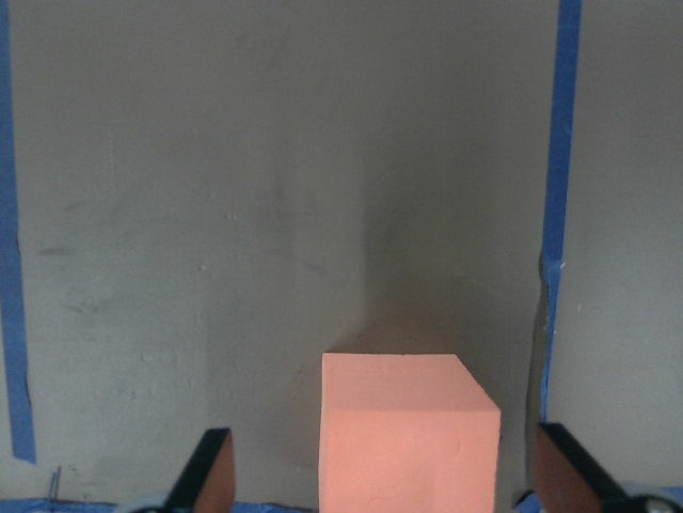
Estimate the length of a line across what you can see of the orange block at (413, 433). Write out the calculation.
True span ≈ 6.1 cm
Endpoints: (320, 433), (498, 433)
Span in the image = 498 - 320 = 178 px
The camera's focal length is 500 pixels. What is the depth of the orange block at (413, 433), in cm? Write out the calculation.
Depth = focal length × true span / span in the image = 500 × 6.1 / 178 = 17.1 cm
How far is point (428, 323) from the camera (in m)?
0.225
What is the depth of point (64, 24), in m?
0.198
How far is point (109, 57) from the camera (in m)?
0.201
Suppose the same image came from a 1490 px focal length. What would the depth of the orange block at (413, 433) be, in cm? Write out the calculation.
Depth = focal length × true span / span in the image = 1490 × 6.1 / 178 = 51.1 cm
